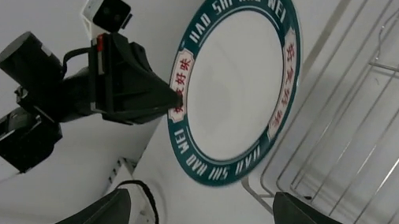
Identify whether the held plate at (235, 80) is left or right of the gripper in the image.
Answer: right
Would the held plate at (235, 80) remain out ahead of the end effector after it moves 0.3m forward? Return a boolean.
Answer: false
